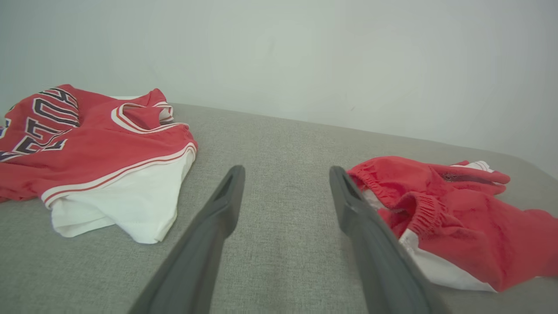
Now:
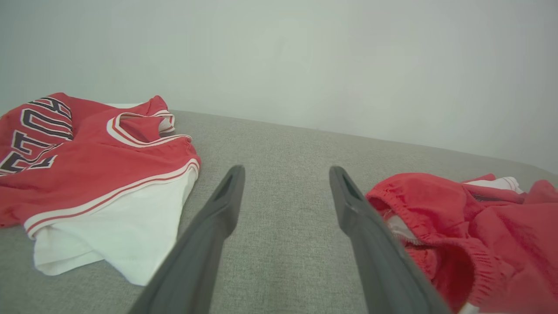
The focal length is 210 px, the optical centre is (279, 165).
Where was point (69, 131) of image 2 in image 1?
[76, 120]
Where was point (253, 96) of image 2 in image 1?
[247, 90]
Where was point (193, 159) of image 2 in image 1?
[191, 143]
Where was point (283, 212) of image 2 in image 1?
[270, 189]
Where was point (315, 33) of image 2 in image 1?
[306, 31]
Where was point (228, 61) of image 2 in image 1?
[223, 57]
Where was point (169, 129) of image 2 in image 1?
[168, 118]
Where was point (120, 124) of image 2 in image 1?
[123, 113]
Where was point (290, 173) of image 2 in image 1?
[279, 157]
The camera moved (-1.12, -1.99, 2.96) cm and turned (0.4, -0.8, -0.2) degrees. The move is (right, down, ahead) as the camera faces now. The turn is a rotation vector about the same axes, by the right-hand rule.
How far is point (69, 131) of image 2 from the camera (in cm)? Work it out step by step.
In image 1: (76, 120)
Lens distortion: too large to triangulate
Estimated depth: about 27.0 cm
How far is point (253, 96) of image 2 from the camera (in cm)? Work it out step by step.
In image 1: (247, 90)
Lens distortion: small
With the camera's turn undone = (247, 90) rotated by (-0.4, 0.8, 0.2) degrees = (250, 92)
Shift in y = 92 - 96 = -4 px, too small to triangulate
Estimated depth: about 58.2 cm
